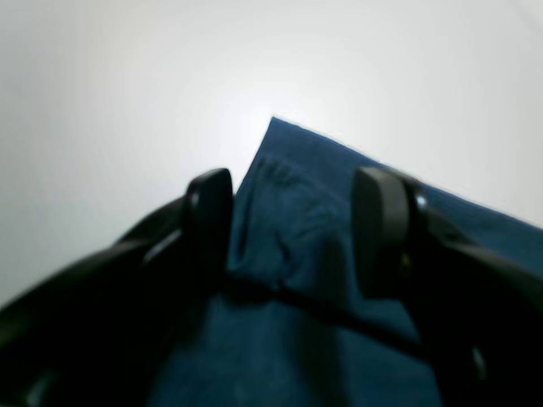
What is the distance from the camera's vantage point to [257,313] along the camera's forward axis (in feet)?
0.433

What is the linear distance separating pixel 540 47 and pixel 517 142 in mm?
109

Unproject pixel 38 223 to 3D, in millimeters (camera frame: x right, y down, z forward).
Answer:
(-102, 9, 143)

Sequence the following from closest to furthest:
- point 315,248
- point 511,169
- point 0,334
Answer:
point 0,334
point 315,248
point 511,169

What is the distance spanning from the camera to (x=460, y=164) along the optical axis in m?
0.184

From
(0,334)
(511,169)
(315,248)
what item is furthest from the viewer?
(511,169)

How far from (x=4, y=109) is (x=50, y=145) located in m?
0.031

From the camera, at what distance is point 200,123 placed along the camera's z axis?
0.171m

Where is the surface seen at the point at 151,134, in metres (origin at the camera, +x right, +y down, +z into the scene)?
(-0.062, -0.036, 0.165)

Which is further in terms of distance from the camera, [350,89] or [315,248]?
[350,89]

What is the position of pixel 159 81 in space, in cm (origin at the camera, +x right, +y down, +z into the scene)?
(-6.2, -6.8, 17.8)

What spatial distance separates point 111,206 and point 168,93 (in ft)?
0.229

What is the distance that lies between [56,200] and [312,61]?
161 mm

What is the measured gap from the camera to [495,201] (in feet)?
0.583

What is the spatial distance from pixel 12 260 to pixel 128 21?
0.145 meters

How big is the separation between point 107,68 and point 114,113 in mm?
31

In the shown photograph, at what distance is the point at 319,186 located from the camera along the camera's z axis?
15.5cm

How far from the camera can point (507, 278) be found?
0.056m

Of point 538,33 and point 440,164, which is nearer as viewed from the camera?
point 440,164

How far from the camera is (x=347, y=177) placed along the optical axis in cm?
16.0

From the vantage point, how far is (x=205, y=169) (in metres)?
0.162

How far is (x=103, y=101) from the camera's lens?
0.169 meters
